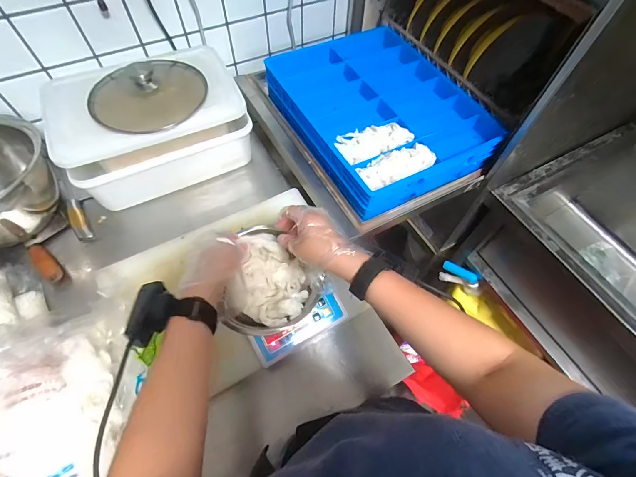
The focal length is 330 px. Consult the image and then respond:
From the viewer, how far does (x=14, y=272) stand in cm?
64.1

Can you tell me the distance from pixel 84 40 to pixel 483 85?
95.8 cm

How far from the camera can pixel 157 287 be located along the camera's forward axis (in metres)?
0.39

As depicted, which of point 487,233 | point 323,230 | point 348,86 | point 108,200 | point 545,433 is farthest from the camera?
point 487,233

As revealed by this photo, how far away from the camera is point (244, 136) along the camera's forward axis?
74.1 cm

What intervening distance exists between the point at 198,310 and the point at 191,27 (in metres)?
0.69

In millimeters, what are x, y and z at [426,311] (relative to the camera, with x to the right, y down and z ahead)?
(123, 84, 373)

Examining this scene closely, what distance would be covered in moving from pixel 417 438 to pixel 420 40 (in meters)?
0.92

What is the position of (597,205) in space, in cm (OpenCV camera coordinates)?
(92.4, -10.8, 108.3)

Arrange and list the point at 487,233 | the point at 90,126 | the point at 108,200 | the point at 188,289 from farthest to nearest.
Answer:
the point at 487,233 > the point at 108,200 > the point at 90,126 > the point at 188,289

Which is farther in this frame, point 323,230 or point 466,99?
point 466,99

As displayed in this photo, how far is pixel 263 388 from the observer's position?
2.607 feet

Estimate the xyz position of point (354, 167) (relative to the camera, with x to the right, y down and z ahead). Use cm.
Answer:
(6.9, -13.6, 62.4)

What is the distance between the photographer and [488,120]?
2.312ft

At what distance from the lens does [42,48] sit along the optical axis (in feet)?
2.12

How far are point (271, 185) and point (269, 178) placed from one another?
19mm

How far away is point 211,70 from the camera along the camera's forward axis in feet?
2.31

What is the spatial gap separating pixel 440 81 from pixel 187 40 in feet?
1.96

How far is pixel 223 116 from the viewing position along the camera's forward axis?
2.238 ft

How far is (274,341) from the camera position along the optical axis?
1.806 ft

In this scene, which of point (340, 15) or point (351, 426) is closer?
point (351, 426)

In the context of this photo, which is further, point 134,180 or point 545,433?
point 134,180

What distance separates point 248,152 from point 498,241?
66.7 centimetres
